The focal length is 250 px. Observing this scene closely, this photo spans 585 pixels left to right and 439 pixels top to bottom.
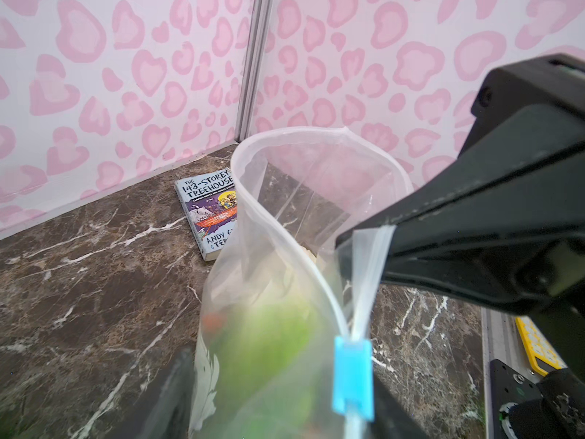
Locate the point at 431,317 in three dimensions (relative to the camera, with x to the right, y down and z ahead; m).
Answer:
(0.256, 0.172, 0.495)

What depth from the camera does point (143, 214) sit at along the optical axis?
440mm

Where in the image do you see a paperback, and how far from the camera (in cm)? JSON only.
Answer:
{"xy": [210, 213], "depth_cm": 46.3}

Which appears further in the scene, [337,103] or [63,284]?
[337,103]

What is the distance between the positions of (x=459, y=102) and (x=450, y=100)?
0.016 meters

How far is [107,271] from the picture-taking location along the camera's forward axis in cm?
34.5

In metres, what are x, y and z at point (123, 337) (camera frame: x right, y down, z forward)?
(-0.221, 0.143, 0.297)

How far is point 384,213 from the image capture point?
92 mm

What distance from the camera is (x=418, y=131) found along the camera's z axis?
1.894ft

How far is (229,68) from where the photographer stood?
0.613 meters

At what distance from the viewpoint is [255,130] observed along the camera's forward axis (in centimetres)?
76.9

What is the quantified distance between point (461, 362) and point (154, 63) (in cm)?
74.3

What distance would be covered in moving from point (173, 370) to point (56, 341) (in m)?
0.332

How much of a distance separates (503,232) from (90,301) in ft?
1.394

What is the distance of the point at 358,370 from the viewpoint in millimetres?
65

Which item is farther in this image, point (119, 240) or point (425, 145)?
point (425, 145)

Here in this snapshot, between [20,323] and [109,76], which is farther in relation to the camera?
[109,76]

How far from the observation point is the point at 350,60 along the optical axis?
57.4 centimetres
